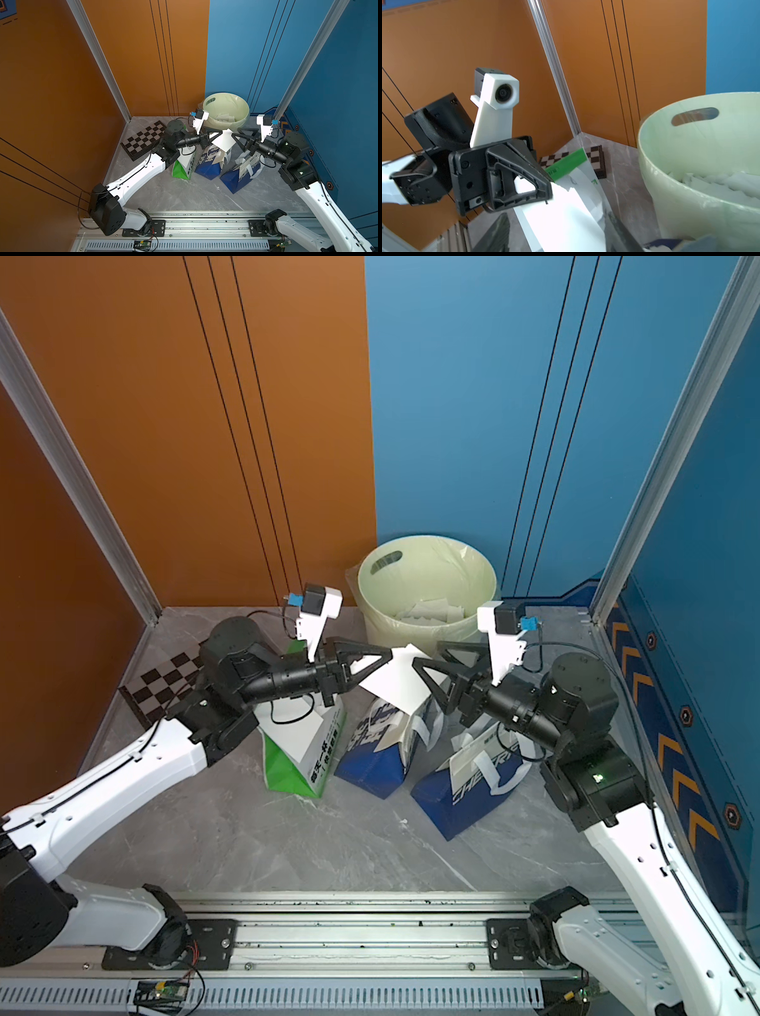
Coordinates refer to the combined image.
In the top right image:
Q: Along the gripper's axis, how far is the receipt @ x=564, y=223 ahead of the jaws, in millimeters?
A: 32
